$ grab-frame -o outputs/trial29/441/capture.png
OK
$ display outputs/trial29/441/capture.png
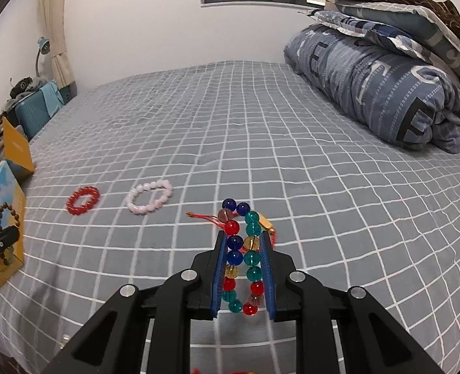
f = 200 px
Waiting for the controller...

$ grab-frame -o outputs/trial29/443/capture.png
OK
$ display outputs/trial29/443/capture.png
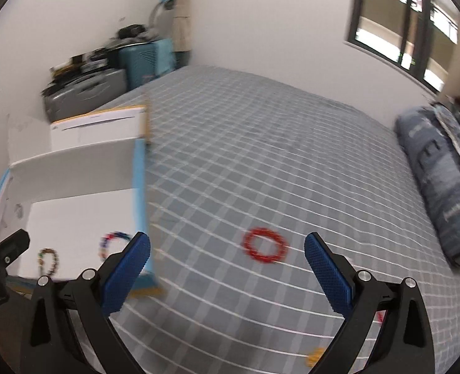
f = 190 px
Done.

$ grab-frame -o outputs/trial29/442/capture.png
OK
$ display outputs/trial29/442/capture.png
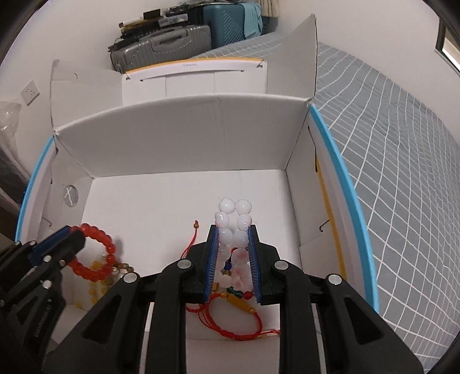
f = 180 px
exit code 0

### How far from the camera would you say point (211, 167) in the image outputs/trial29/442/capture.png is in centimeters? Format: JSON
{"value_cm": 24.5}

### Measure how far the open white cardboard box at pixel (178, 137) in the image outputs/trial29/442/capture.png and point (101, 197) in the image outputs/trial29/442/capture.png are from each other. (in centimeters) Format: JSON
{"value_cm": 16.9}

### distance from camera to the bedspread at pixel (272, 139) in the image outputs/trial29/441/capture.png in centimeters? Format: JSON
{"value_cm": 42.2}

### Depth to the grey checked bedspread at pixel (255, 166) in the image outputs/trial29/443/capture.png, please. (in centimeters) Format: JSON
{"value_cm": 49.4}

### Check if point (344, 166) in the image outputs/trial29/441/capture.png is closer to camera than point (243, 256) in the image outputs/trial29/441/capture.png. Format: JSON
{"value": false}

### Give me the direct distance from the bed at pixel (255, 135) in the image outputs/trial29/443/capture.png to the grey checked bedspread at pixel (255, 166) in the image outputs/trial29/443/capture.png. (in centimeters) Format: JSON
{"value_cm": 17.4}

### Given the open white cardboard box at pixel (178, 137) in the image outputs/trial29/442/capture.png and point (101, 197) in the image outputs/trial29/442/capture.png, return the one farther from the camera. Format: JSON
{"value": "point (101, 197) in the image outputs/trial29/442/capture.png"}

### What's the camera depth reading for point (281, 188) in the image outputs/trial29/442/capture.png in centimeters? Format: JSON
{"value_cm": 23.9}

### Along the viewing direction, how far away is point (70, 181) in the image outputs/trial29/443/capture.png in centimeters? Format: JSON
{"value_cm": 29.1}

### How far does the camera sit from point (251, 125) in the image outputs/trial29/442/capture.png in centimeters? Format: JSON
{"value_cm": 18.3}

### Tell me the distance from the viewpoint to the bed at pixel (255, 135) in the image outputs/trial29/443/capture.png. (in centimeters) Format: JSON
{"value_cm": 61.9}

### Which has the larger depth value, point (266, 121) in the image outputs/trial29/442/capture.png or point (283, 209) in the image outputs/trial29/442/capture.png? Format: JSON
{"value": "point (283, 209) in the image outputs/trial29/442/capture.png"}

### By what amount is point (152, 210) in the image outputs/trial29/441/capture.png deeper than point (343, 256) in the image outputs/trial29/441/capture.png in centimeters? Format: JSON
{"value_cm": 7.6}

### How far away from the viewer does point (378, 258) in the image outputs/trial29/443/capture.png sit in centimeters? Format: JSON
{"value_cm": 31.0}

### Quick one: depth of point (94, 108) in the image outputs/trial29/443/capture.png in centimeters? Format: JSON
{"value_cm": 70.3}

